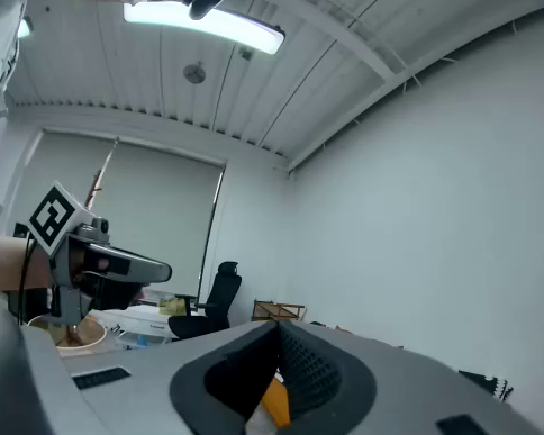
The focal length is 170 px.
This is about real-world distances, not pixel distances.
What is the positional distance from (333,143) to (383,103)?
0.73m

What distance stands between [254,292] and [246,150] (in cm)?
204.1

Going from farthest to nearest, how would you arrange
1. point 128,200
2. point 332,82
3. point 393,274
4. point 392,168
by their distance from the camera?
point 128,200, point 332,82, point 392,168, point 393,274

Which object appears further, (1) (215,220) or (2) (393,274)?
(1) (215,220)

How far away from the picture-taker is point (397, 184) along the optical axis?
3.621 feet

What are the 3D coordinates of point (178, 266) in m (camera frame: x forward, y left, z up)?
(1.993, 1.216, -0.615)

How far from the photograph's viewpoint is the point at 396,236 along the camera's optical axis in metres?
1.02

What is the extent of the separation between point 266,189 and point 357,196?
136.7 cm

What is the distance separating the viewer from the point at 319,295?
4.960ft

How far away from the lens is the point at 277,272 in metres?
2.27

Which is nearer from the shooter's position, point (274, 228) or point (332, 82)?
point (332, 82)

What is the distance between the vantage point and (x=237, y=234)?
2197 mm

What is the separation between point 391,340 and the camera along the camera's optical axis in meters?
0.79

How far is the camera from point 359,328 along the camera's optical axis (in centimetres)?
103.0

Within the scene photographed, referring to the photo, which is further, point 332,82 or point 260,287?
point 260,287

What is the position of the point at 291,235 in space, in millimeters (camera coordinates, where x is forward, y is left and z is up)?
(2288, -267, -242)

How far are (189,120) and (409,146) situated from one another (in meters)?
2.60

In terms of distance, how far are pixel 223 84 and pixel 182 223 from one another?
1.72 meters

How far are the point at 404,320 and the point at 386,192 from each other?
92.7 cm

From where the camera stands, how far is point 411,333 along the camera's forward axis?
698 mm

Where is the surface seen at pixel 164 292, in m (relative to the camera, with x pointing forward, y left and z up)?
(1.858, 1.386, -0.931)

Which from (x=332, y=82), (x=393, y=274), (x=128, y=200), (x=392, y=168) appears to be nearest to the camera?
(x=393, y=274)

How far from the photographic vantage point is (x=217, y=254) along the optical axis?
204.8 centimetres
